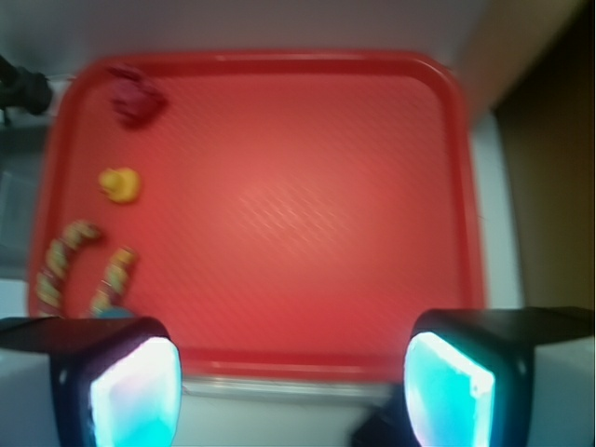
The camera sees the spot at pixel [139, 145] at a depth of 309 millimeters.
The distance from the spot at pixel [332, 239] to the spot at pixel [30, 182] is 332 millimeters.
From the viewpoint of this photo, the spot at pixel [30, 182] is 318 millimeters away.
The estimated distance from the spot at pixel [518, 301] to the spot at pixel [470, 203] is 102 millimeters.
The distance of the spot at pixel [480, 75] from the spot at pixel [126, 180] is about 344 millimeters.
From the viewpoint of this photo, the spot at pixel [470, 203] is 271 millimeters away.
